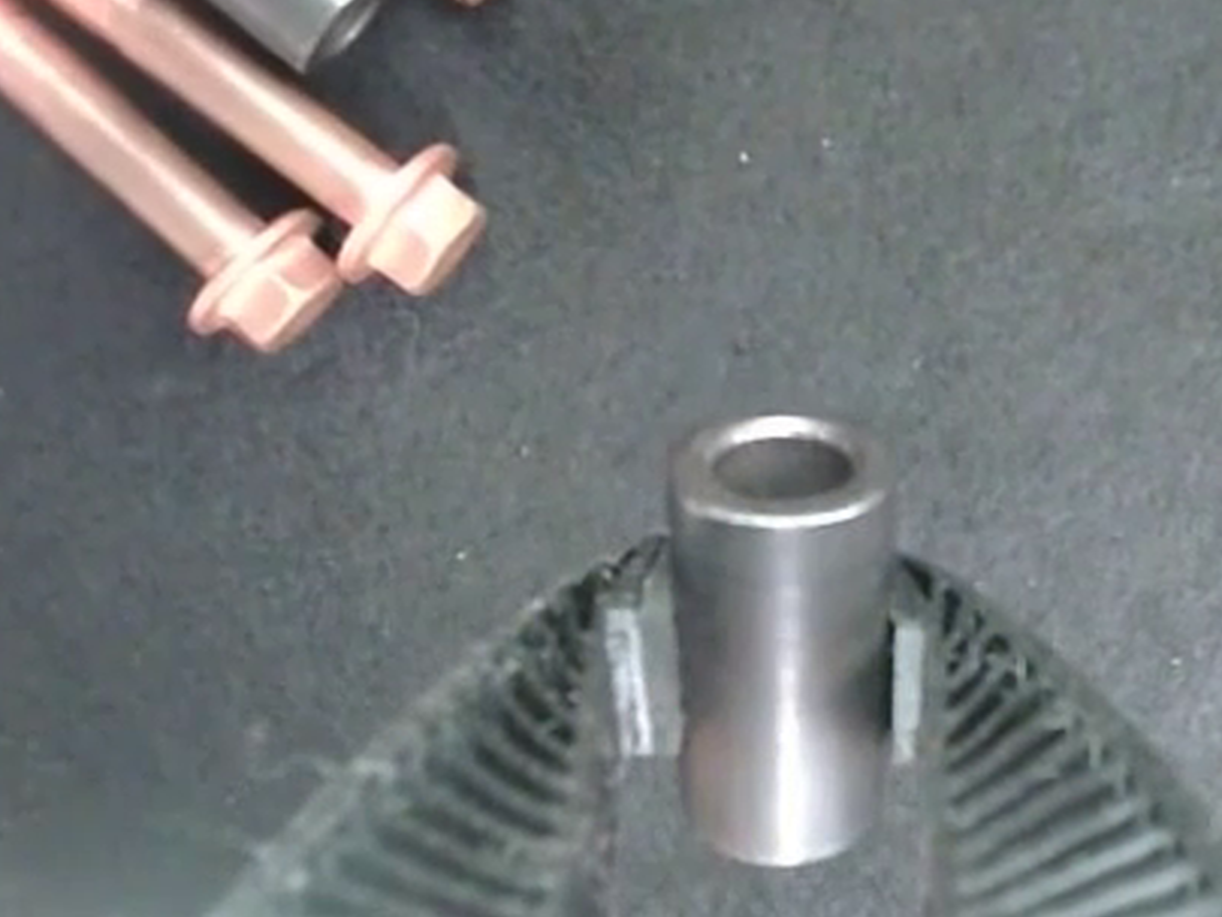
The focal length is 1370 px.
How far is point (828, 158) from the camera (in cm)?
18.6
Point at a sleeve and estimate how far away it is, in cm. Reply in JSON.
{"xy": [782, 574], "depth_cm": 11.2}
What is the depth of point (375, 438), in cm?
19.5
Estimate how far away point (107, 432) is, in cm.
19.4
